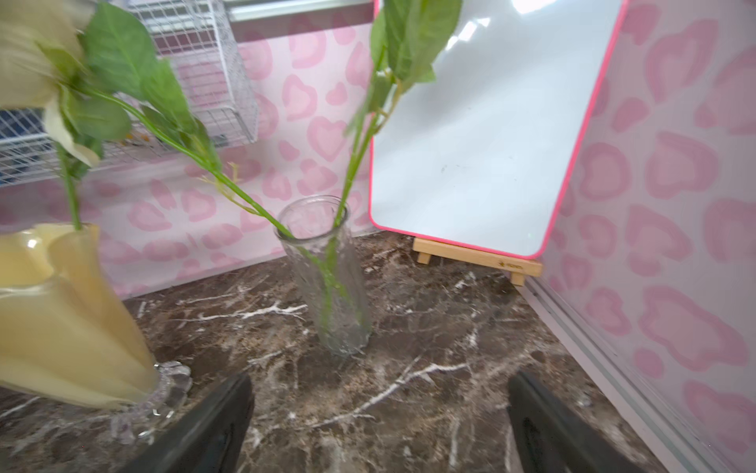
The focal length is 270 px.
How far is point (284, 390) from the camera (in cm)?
34.5
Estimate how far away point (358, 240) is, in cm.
55.5
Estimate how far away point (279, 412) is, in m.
0.33
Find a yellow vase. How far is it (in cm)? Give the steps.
Position in the image: (75, 353)
Endpoints: (78, 231), (78, 405)
Size in the image = 405 - 231 = 174 px
True size ~ 17.1 cm
Distance = focal length * true size / size in the image = 270 * 17.1 / 174 = 26.5 cm
